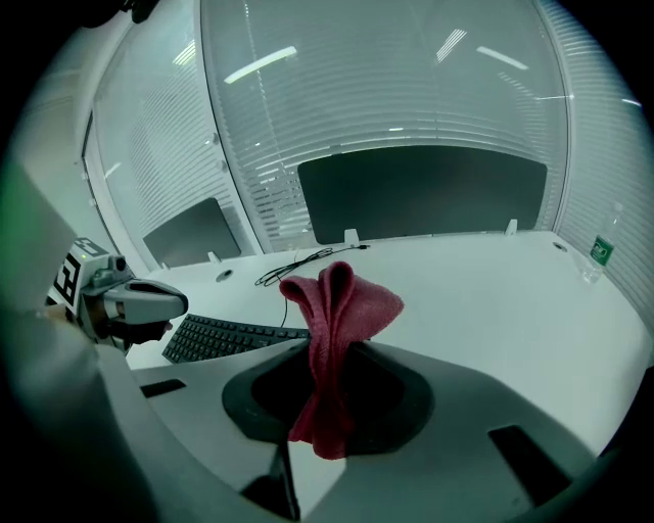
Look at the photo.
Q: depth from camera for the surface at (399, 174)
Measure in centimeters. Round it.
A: 33 centimeters.
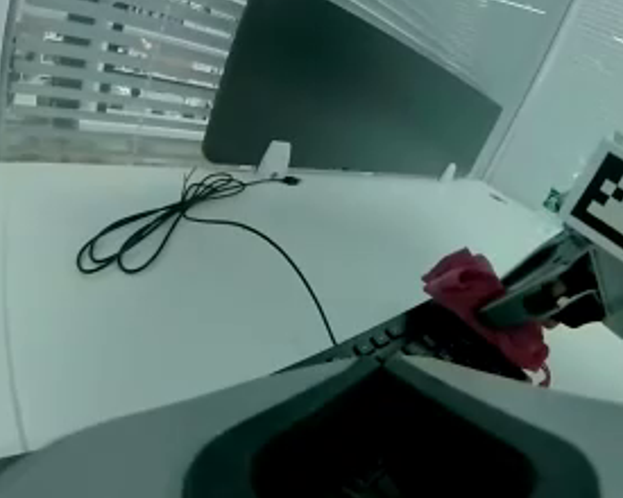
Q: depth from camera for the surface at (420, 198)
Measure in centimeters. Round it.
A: 66 centimeters.
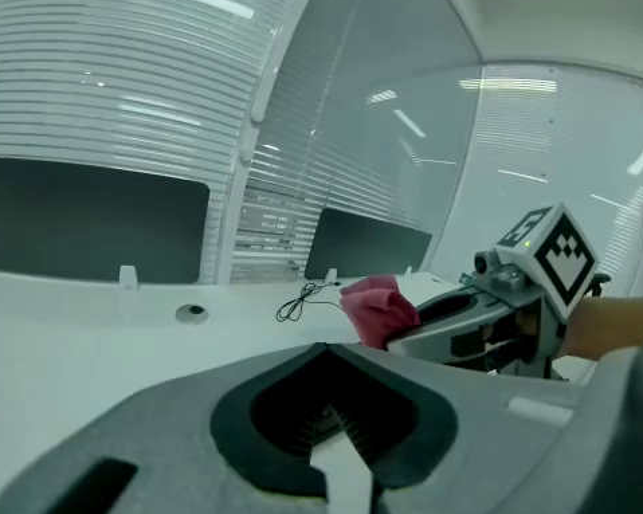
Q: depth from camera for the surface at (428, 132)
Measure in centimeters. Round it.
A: 79 centimeters.
